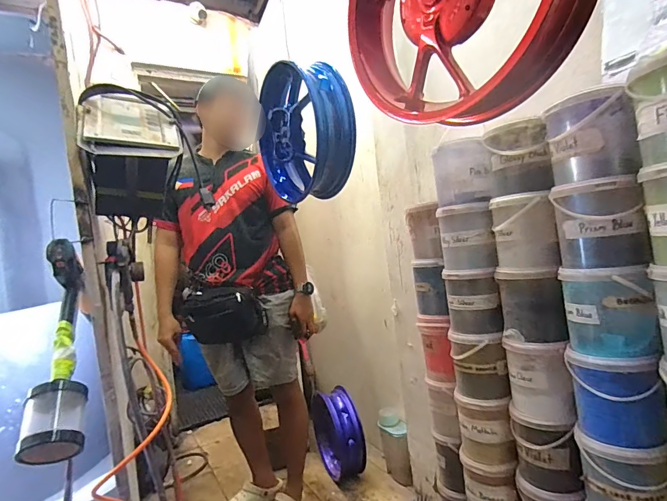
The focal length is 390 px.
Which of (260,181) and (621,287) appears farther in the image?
(260,181)

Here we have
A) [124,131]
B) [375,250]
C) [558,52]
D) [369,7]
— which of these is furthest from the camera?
[375,250]

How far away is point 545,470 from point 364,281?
1103 mm

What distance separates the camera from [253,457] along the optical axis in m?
1.456

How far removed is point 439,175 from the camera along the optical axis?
1073 mm

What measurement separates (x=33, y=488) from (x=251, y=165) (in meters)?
1.154

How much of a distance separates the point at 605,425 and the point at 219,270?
1.081m

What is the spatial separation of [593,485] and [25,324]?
1505mm

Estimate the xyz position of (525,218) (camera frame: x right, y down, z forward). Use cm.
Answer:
(43.5, -7.2, 88.0)

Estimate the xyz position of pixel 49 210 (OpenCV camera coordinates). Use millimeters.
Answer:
(-1127, -160, 1540)

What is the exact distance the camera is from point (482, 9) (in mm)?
570

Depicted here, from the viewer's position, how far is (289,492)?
137.1cm

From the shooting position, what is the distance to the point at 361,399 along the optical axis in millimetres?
2102

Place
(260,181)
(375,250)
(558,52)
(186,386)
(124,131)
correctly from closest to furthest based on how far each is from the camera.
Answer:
1. (558,52)
2. (124,131)
3. (260,181)
4. (375,250)
5. (186,386)

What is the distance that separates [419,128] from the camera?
4.178ft

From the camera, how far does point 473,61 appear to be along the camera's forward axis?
1115 millimetres

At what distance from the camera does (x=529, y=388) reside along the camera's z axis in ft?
2.934

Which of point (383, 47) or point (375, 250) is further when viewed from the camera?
point (375, 250)

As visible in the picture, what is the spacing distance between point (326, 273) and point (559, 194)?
4.809 feet

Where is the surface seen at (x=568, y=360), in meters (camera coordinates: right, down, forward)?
(0.496, 0.232, 0.817)

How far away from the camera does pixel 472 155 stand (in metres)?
1.028

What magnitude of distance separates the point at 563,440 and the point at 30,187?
1.881 m

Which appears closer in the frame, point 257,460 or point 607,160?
point 607,160
